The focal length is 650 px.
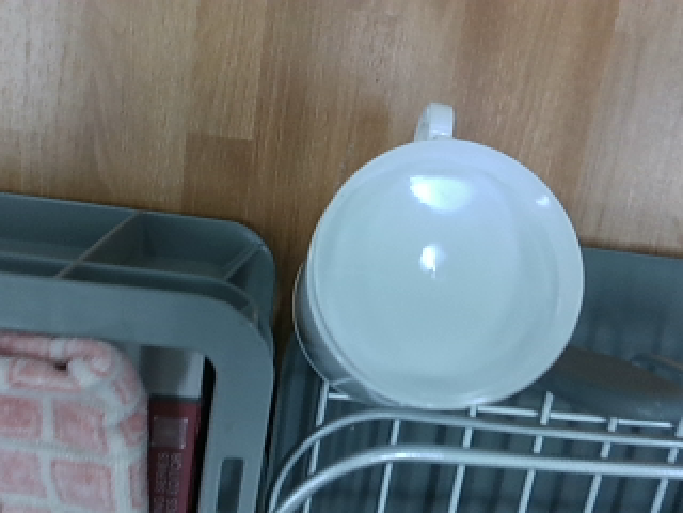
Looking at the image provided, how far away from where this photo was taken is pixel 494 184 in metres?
0.160

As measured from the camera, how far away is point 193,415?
0.708ft

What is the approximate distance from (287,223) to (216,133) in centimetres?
4.8

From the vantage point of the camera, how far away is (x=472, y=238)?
0.527 feet

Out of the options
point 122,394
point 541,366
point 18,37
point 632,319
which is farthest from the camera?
point 632,319

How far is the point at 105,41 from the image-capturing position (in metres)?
0.262

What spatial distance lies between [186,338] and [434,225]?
7.2cm

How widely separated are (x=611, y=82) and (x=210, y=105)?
0.174 metres

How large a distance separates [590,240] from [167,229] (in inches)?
7.48

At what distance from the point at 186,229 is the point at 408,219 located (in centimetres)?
13.7

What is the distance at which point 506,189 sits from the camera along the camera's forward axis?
16.0 centimetres

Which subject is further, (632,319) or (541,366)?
(632,319)

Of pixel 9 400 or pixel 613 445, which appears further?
pixel 613 445

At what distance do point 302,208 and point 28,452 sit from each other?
5.60 inches

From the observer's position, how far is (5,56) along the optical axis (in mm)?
259

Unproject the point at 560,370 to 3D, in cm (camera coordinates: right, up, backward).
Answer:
(6.0, -3.3, -19.0)

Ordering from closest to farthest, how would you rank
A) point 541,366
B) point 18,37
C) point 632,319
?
point 541,366 < point 18,37 < point 632,319

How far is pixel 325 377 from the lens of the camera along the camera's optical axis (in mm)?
233

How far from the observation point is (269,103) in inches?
10.82

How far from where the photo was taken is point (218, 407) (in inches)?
7.09

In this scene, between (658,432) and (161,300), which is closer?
(161,300)

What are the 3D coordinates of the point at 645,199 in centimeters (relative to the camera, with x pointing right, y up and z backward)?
(13.5, 2.6, -30.3)

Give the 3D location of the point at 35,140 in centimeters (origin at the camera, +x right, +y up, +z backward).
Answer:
(-12.9, 4.7, -26.8)
